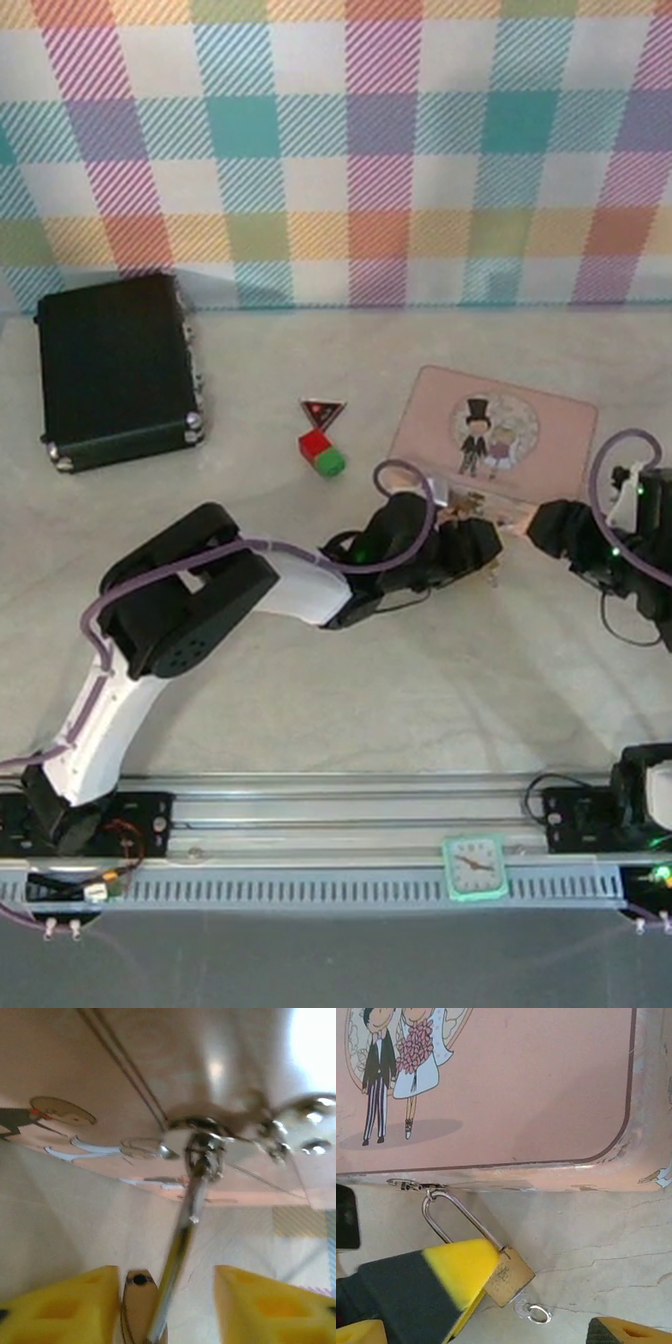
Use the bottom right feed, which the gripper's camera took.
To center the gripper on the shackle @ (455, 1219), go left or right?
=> Left.
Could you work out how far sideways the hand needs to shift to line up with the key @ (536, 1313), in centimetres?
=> That's 3.3 cm to the right.
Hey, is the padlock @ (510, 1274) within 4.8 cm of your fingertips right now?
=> No
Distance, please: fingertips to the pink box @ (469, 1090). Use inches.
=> 4.1 in from the fingertips.
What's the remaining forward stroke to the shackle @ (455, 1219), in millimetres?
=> 164 mm forward.
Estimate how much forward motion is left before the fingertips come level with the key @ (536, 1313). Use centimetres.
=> 9.4 cm ahead.
